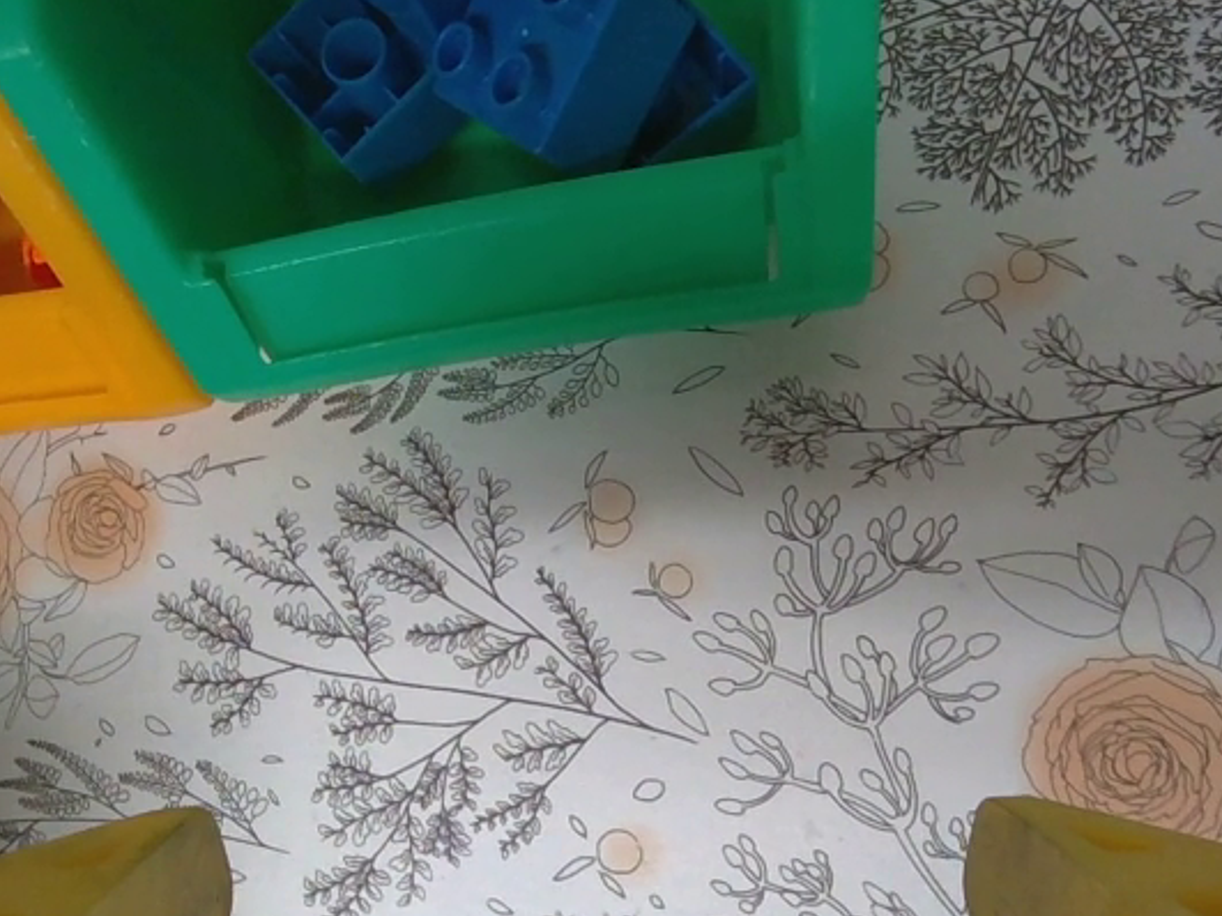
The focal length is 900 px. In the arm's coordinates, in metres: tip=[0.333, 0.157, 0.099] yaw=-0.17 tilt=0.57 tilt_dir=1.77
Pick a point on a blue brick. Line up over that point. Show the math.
Blue brick: at (567, 44)
Going straight down, the gripper lands at: (691, 723)
Offset right in the picture ≈ -0.011 m
Offset up in the picture ≈ 0.112 m
Picture right, in the arm's axes = (cos(yaw), sin(yaw)) = (cos(-0.17), sin(-0.17)) = (0.986, -0.169)
Picture up, in the arm's axes = (-sin(yaw), cos(yaw)) = (0.169, 0.986)
Move = offset right × picture right + offset up × picture up = -0.011 × (0.986, -0.169) + 0.112 × (0.169, 0.986) = (0.008, 0.112) m
Target = tip + move = (0.333, 0.157) + (0.008, 0.112) = (0.341, 0.269) m
Distance to move = √(0.008² + 0.112²) = 0.112 m
Already lined up (within 0.02 m)? 0.112 ≥ 0.02, so no
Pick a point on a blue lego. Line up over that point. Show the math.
Blue lego: at (700, 113)
Going straight down, the gripper lands at: (691, 723)
Offset right in the picture ≈ 0.007 m
Offset up in the picture ≈ 0.111 m
Picture right, in the arm's axes = (cos(yaw), sin(yaw)) = (cos(-0.17), sin(-0.17)) = (0.986, -0.169)
Picture up, in the arm's axes = (-sin(yaw), cos(yaw)) = (0.169, 0.986)
Move = offset right × picture right + offset up × picture up = 0.007 × (0.986, -0.169) + 0.111 × (0.169, 0.986) = (0.026, 0.108) m
Target = tip + move = (0.333, 0.157) + (0.026, 0.108) = (0.359, 0.265) m
Distance to move = √(0.026² + 0.108²) = 0.111 m
Already lined up (within 0.02 m)? 0.111 ≥ 0.02, so no
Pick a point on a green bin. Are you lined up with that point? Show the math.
Green bin: at (286, 275)
Going straight down, the gripper lands at: (691, 723)
Offset right in the picture ≈ -0.058 m
Offset up in the picture ≈ 0.079 m
Picture right, in the arm's axes = (cos(yaw), sin(yaw)) = (cos(-0.17), sin(-0.17)) = (0.986, -0.169)
Picture up, in the arm's axes = (-sin(yaw), cos(yaw)) = (0.169, 0.986)
Move = offset right × picture right + offset up × picture up = -0.058 × (0.986, -0.169) + 0.079 × (0.169, 0.986) = (-0.044, 0.088) m
Target = tip + move = (0.333, 0.157) + (-0.044, 0.088) = (0.289, 0.245) m
Distance to move = √((-0.044)² + 0.088²) = 0.098 m
Lined up (within 0.02 m)? 0.098 ≥ 0.02, so no
